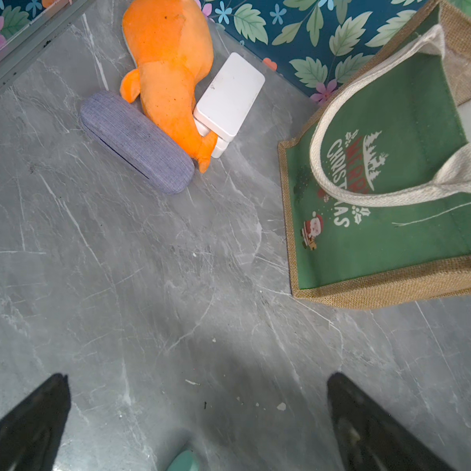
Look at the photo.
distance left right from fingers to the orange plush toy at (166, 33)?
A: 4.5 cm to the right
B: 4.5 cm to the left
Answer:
B
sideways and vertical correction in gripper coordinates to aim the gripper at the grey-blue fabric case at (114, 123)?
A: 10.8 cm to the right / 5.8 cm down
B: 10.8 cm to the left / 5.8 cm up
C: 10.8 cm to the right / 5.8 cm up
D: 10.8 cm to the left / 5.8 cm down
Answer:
B
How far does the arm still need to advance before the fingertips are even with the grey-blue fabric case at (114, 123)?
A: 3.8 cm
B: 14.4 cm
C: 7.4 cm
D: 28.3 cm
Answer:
D
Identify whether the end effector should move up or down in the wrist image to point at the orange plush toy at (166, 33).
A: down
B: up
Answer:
B
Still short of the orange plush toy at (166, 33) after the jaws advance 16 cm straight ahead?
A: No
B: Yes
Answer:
B
